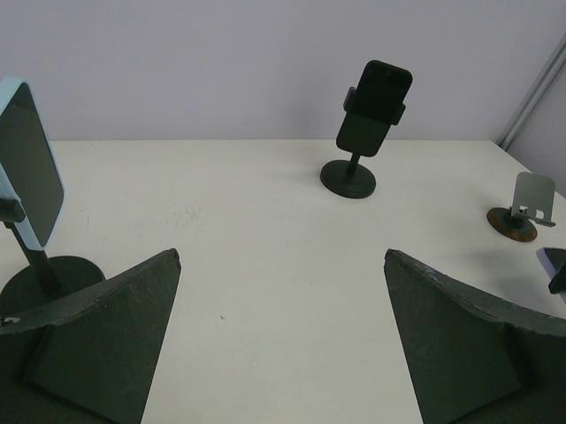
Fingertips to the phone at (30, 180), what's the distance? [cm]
25.7 centimetres
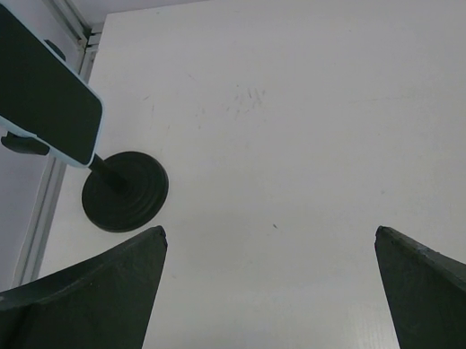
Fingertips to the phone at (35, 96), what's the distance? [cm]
23.5 centimetres
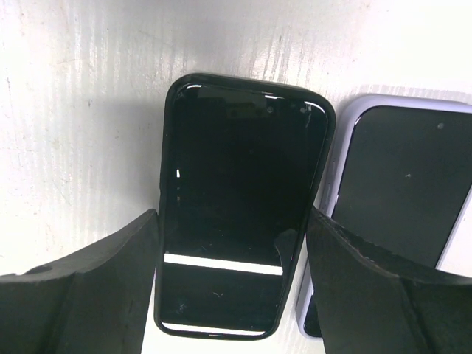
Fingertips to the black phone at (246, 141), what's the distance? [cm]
4.0 centimetres
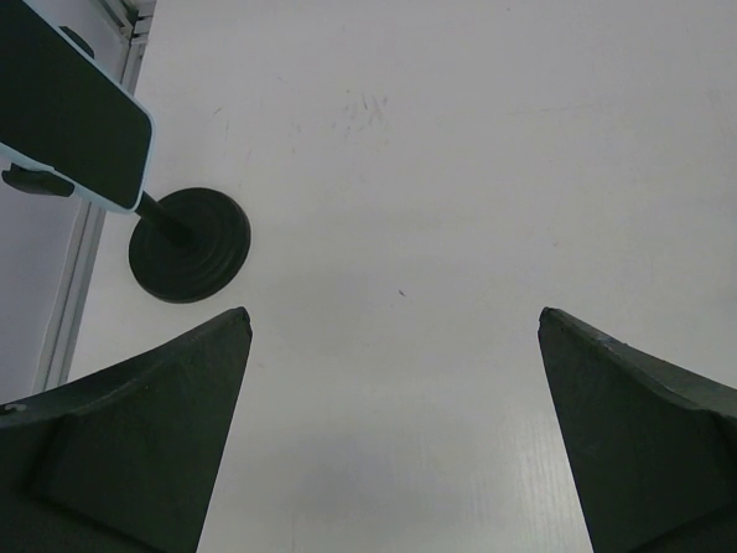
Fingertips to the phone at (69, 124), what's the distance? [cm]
23.6 centimetres
